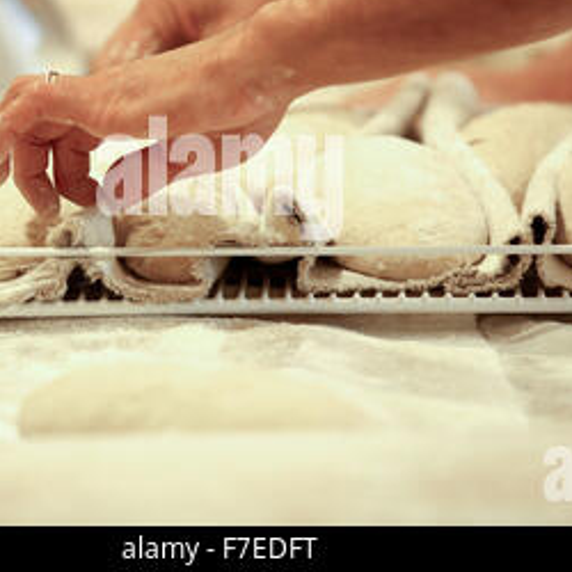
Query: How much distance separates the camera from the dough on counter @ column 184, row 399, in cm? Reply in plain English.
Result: The camera is separated from the dough on counter @ column 184, row 399 by 111.0 cm.
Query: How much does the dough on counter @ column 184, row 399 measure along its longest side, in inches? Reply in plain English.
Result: A ruler laid along the dough on counter @ column 184, row 399 would read about 7.9 in.
